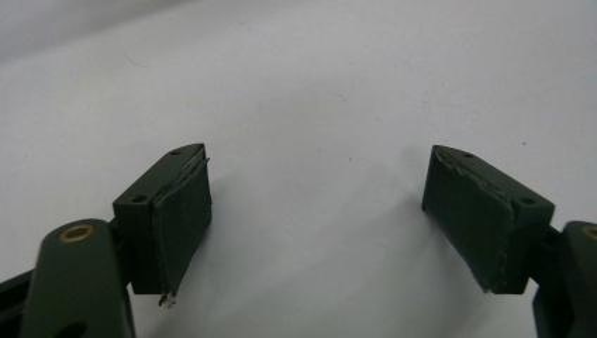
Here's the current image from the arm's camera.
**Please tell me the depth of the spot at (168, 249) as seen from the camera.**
0.066 meters

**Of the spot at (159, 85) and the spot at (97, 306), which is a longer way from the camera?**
The spot at (159, 85)

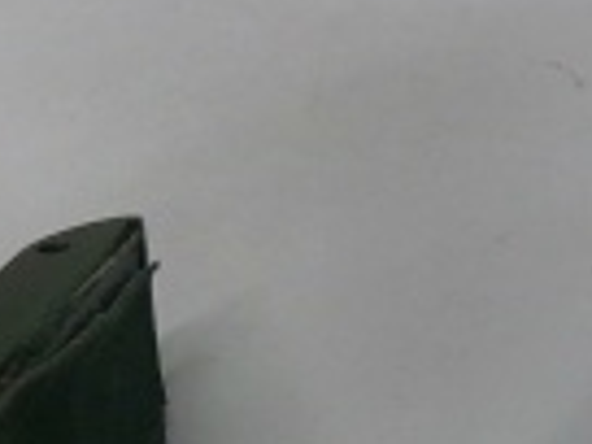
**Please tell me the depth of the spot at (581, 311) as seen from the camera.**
0.109 meters

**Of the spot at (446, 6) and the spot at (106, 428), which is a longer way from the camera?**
The spot at (446, 6)

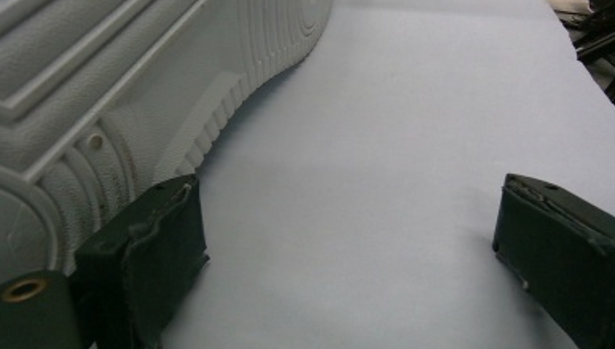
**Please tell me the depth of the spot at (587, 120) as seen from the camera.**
0.133 meters

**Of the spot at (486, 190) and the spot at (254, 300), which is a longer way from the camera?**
The spot at (486, 190)

